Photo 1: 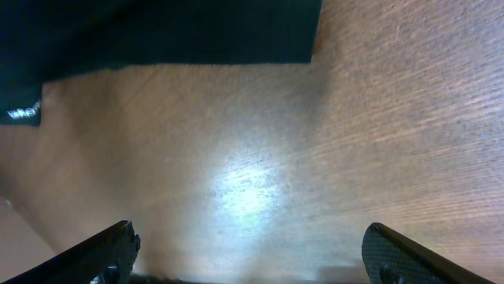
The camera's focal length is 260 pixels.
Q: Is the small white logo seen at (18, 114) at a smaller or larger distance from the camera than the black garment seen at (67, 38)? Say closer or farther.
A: farther
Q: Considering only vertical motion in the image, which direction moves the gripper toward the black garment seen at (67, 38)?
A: up
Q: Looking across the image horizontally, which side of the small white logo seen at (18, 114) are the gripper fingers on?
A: right
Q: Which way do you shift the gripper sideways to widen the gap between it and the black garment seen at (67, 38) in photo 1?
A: right
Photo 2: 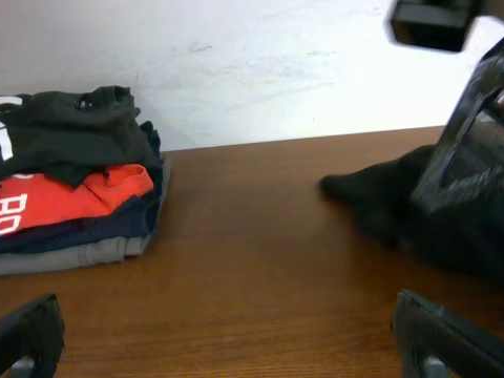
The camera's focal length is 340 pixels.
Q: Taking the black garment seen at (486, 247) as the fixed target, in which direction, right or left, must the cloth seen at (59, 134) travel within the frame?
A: right
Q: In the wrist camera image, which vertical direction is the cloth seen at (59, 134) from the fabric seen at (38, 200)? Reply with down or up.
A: up
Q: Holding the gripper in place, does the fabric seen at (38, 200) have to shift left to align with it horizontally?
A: no
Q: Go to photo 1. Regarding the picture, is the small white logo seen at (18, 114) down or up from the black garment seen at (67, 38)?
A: down
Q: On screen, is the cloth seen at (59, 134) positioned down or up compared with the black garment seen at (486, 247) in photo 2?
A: up
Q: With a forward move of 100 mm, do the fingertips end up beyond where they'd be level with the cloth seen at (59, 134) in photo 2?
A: no
